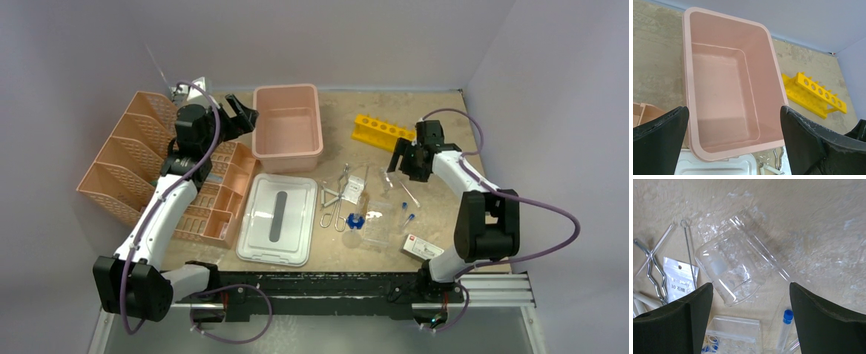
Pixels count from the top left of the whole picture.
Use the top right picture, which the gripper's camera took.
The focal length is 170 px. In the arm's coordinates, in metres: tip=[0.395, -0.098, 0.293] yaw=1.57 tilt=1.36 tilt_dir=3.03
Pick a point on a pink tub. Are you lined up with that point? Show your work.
Pink tub: at (687, 63)
Where the gripper would land if lowered vertically: (693, 135)
Error right in the image: about -0.029 m
Error up in the image: about 0.113 m
Image right, in the arm's axes = (cos(yaw), sin(yaw)) = (cos(1.57), sin(1.57)) = (0.001, 1.000)
Image up, in the arm's axes = (-sin(yaw), cos(yaw)) = (-1.000, 0.001)
Move = error right * image right + error up * image up = -0.029 * (0.001, 1.000) + 0.113 * (-1.000, 0.001) = (-0.113, -0.029) m
Target = tip + move = (0.395, -0.098) + (-0.113, -0.029) = (0.282, -0.127) m
Length of the move = sqrt((-0.113)^2 + (-0.029)^2) = 0.117 m
Lined up (within 0.02 m)? 0.117 >= 0.02, so no
